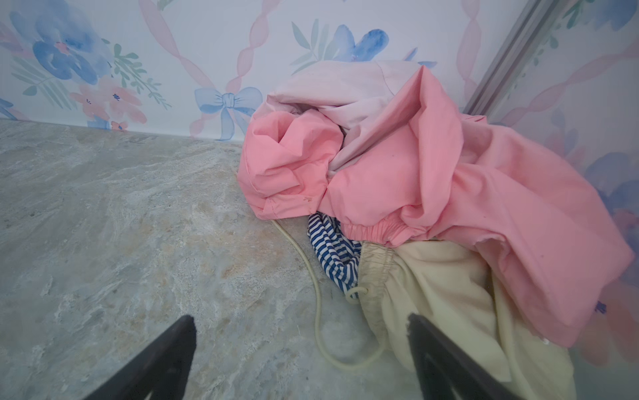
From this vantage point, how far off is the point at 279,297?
29.1 cm
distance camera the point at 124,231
33.3 cm
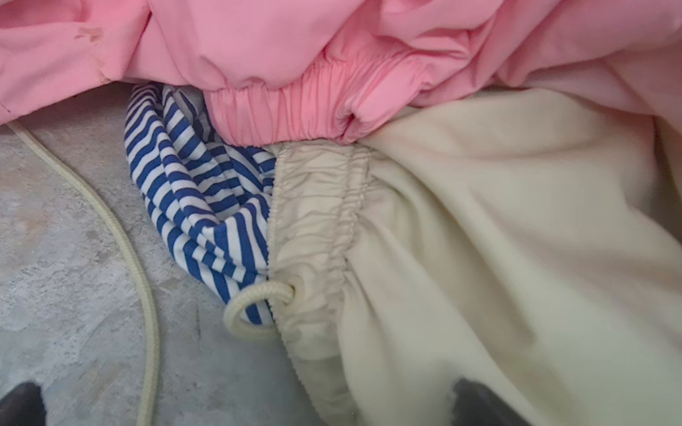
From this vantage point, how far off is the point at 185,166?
18.8 cm
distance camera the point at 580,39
12.6 cm
